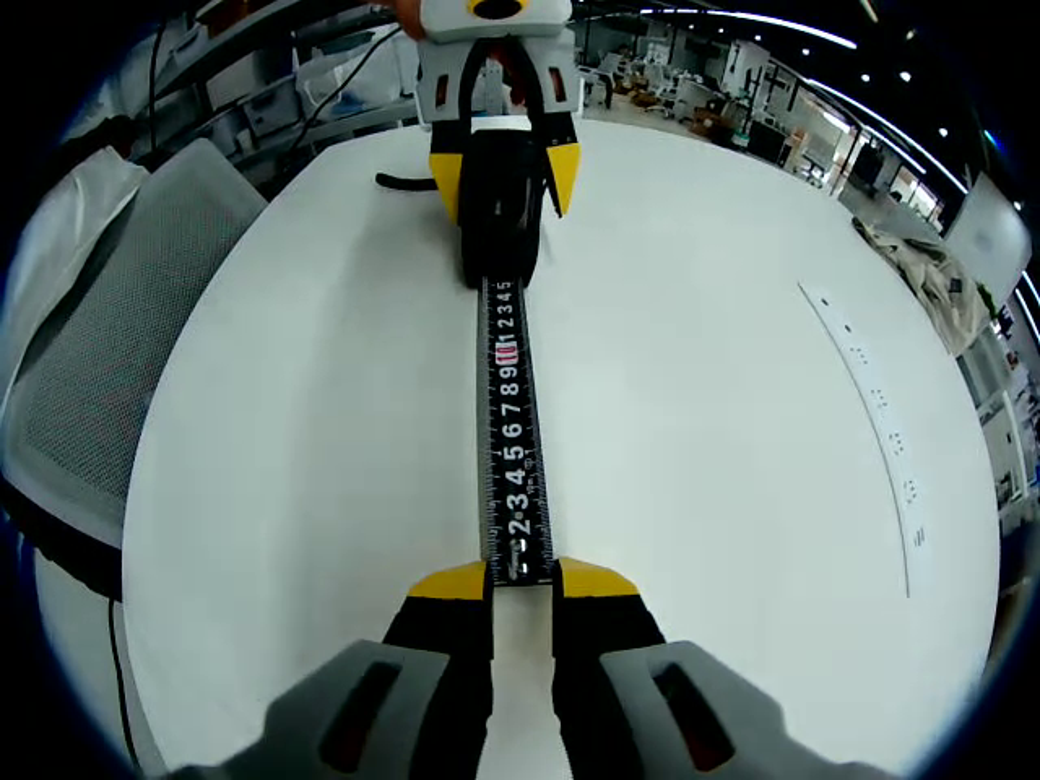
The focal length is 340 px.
In reality, the black tape measure is 2 centimetres wide.
The distance between the lens and the black tape measure is 12 centimetres.
